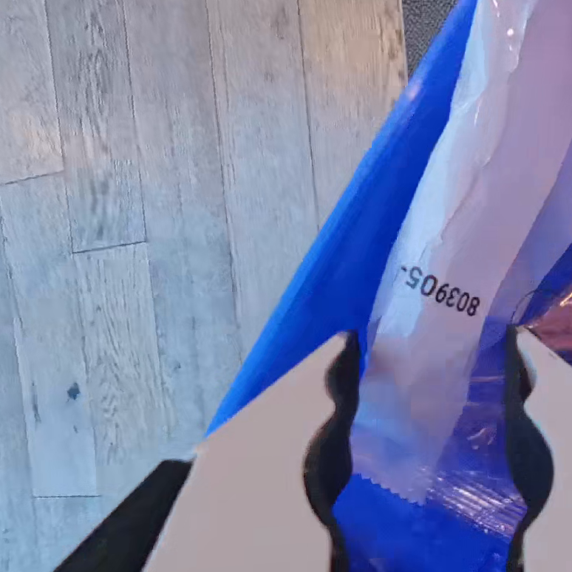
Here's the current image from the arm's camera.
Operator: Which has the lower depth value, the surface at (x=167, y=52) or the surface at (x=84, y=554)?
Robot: the surface at (x=84, y=554)
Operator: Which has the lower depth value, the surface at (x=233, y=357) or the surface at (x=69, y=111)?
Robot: the surface at (x=233, y=357)
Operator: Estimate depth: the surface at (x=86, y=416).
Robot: ~1.24 m
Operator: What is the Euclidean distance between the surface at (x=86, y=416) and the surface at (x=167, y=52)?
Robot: ~0.67 m
